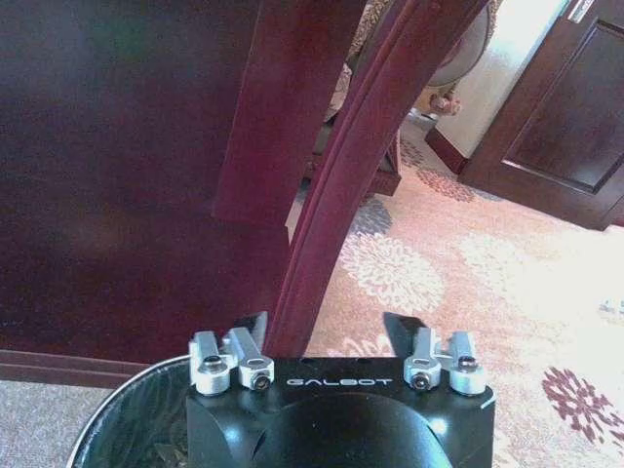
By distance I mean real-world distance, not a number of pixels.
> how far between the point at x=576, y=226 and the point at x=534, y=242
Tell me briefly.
Best guess: 1.8 feet.
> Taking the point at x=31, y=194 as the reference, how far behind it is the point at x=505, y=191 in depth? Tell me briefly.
Depth difference is 3.9 feet.
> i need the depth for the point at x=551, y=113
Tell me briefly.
That's 5.6 feet.
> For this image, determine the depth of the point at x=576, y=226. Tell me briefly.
Its depth is about 6.5 feet.
